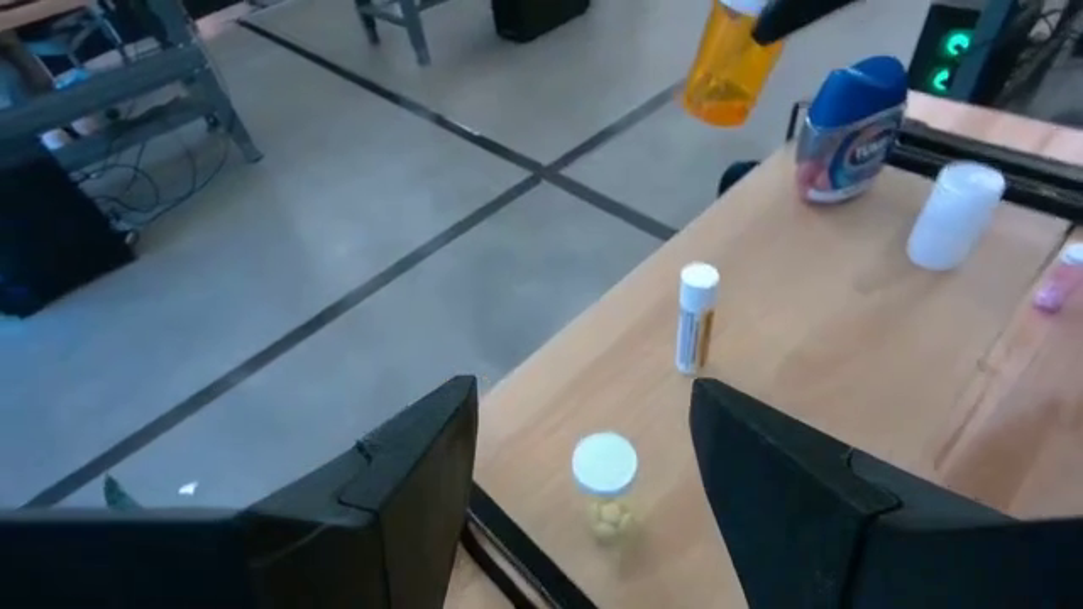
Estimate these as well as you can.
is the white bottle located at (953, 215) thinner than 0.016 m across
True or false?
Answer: False.
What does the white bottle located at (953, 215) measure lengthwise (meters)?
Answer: 0.067 m.
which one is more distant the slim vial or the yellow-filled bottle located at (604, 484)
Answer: The slim vial.
